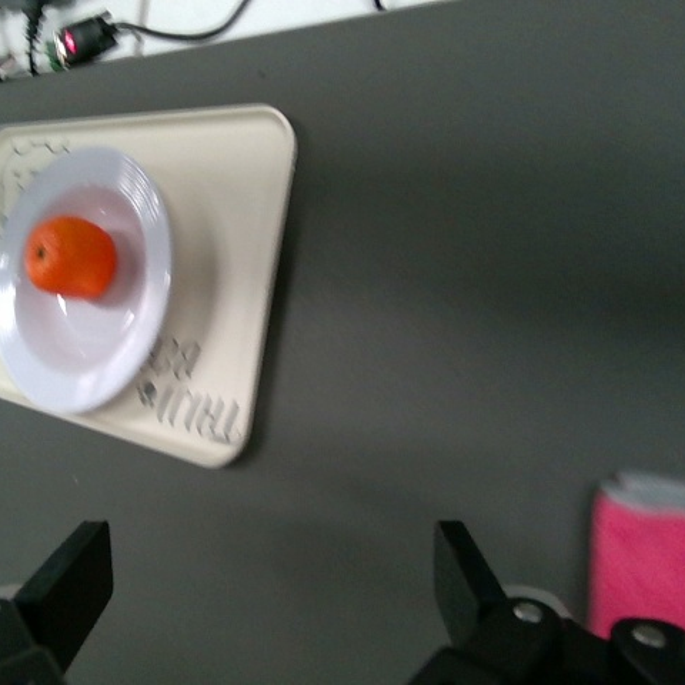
Give me the width of the orange @ (70,253), please.
[A] 0.15 m
[B] 0.07 m
[C] 0.32 m
[D] 0.03 m
[B] 0.07 m
The orange @ (70,253) and the plate @ (70,353): which of them is farther from the lens?
[A] the plate
[B] the orange
[A] the plate
